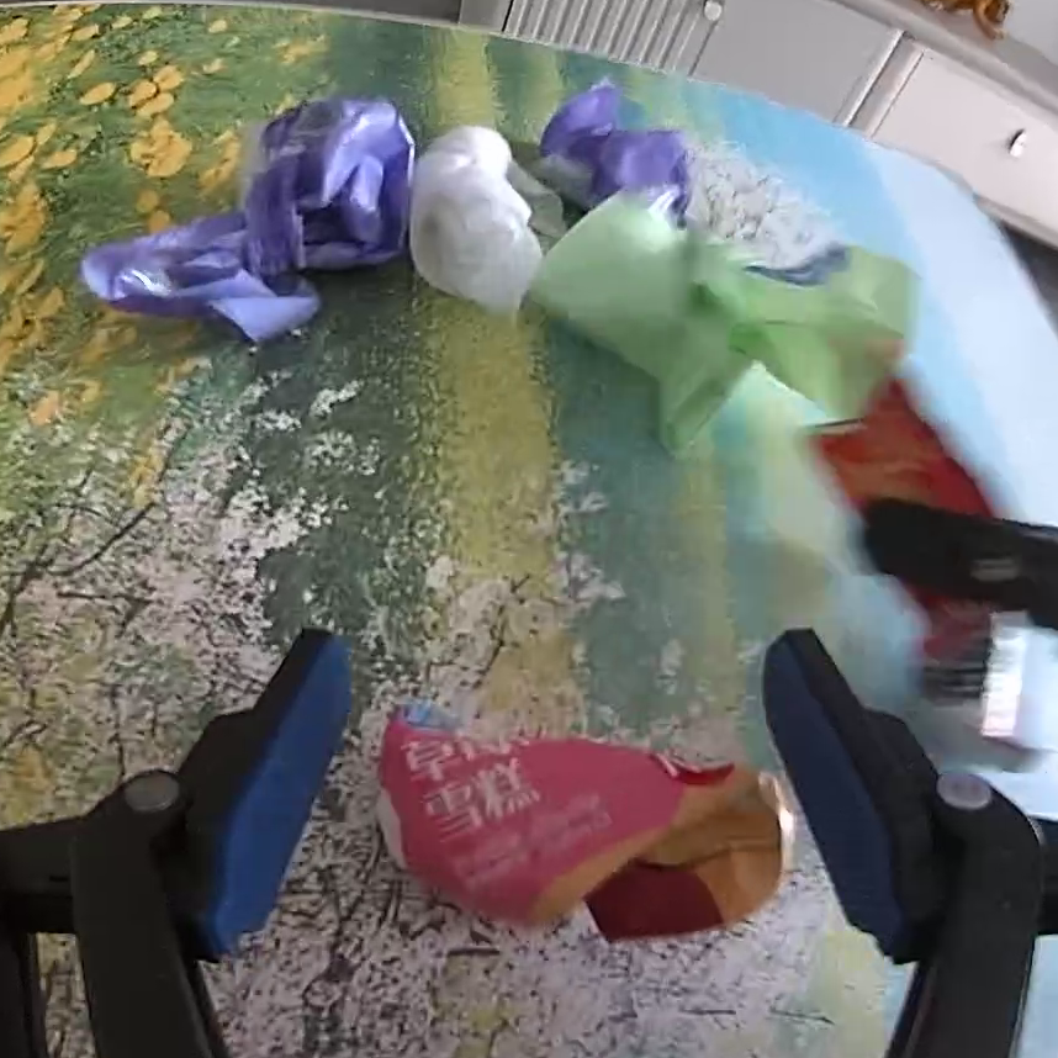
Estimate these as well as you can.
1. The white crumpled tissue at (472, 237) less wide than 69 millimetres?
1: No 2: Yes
2
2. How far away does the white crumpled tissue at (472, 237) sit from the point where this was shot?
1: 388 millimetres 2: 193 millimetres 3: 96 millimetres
2
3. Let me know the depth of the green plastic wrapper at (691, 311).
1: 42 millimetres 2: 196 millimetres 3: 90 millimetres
2
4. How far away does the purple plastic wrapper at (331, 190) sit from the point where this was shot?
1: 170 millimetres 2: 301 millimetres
1
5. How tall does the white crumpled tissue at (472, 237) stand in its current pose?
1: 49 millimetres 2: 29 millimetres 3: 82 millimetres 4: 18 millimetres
2
